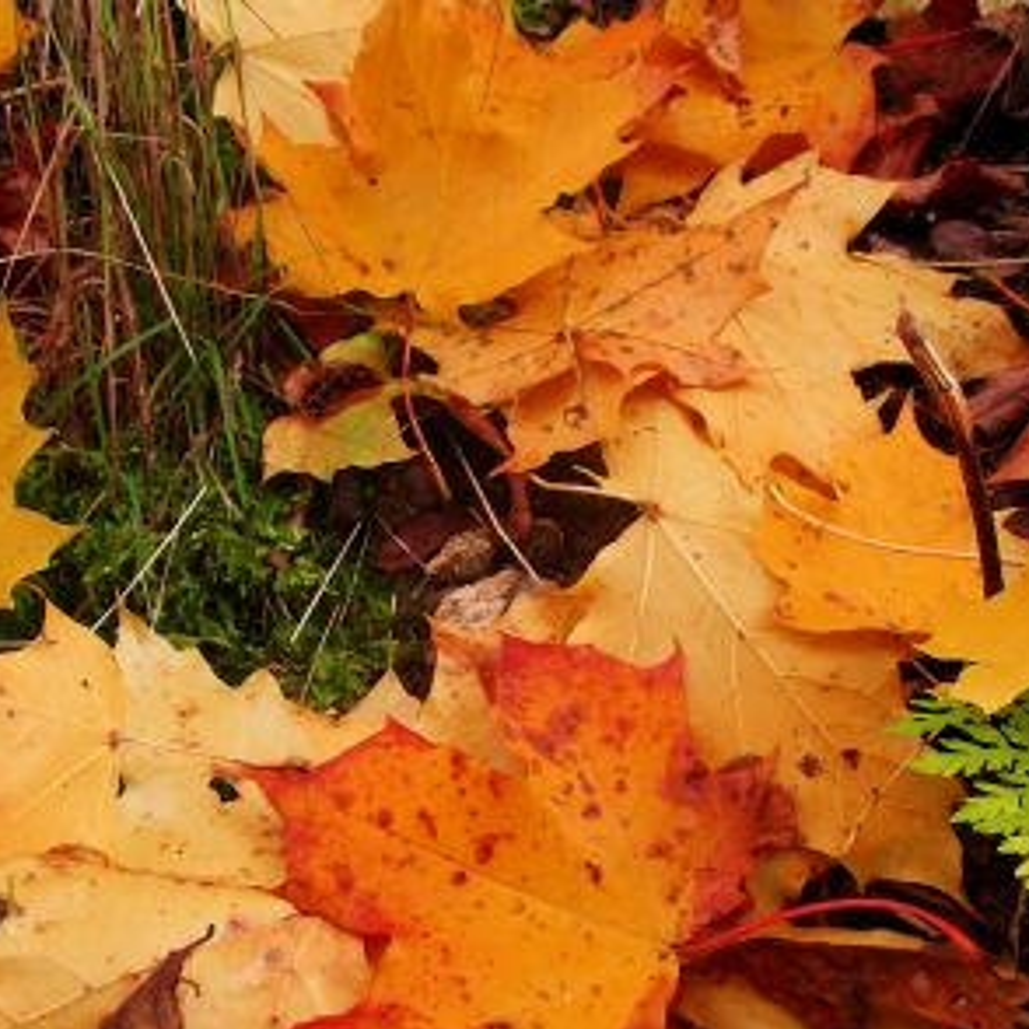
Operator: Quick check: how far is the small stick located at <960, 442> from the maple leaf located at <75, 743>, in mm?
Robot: 230
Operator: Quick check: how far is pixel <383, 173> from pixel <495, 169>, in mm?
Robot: 31
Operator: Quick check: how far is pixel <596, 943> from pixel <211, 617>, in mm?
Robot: 189
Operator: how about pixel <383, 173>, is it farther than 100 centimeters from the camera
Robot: no
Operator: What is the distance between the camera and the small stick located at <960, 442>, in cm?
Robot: 59.9
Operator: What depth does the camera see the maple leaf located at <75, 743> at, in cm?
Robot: 63.8
